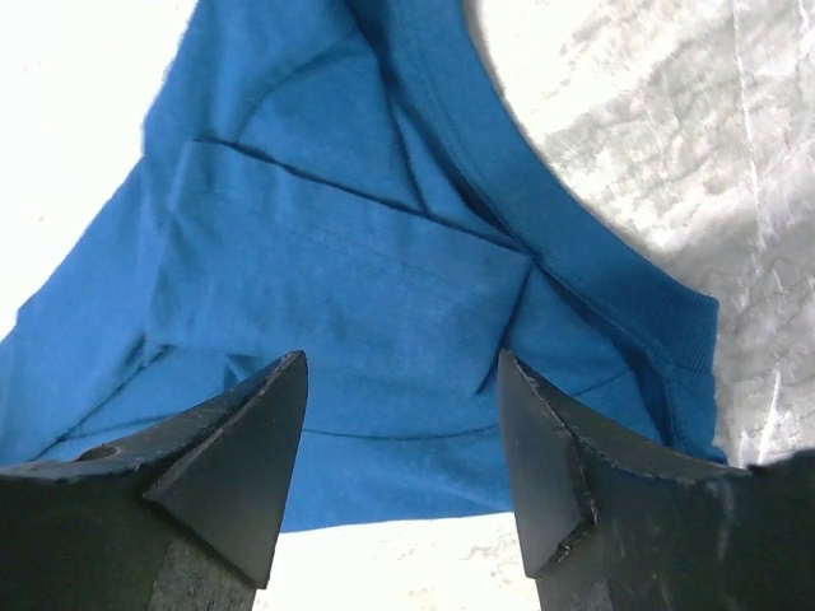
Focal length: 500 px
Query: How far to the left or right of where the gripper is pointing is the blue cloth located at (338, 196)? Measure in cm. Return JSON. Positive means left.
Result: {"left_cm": 2.8}
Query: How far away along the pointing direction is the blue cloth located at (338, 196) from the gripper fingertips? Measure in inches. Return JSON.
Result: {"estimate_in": 3.2}
